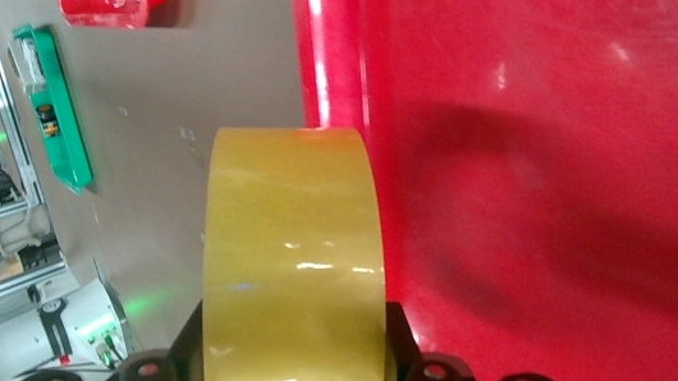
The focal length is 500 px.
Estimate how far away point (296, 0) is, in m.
0.263
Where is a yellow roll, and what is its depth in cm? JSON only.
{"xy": [292, 261], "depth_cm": 11.4}
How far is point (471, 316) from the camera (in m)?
0.272
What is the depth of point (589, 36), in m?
0.183
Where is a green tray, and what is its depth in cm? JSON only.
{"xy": [68, 142], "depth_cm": 92.5}
